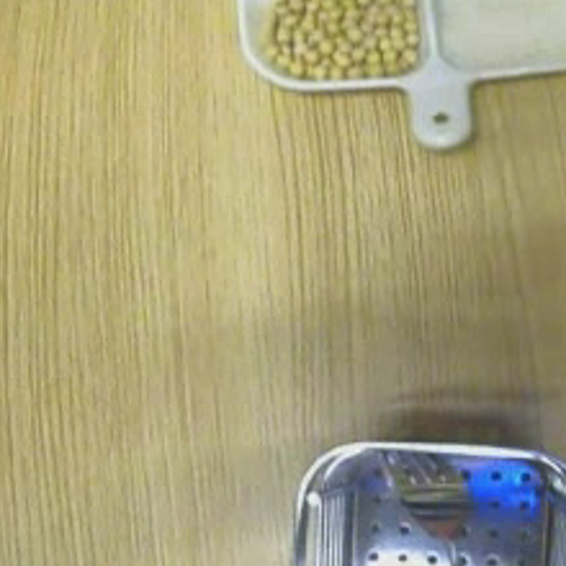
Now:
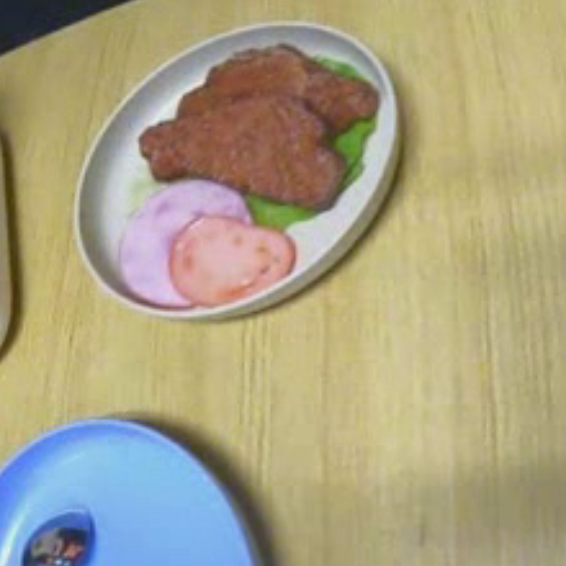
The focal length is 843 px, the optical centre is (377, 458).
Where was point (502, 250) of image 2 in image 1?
[29, 146]
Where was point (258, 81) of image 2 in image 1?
out of view
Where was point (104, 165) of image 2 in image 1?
out of view
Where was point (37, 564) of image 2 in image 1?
out of view
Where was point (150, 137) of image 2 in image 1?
out of view
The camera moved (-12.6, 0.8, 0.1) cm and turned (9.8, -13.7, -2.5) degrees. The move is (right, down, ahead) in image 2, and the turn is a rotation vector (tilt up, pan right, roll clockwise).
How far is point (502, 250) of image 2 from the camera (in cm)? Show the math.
Match in image 1: (29, 146)
Lens distortion: too large to triangulate
Depth ~ 38.3 cm
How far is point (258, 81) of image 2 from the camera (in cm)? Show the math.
Match in image 1: out of view, so can't triangulate
Depth ~ 43.5 cm
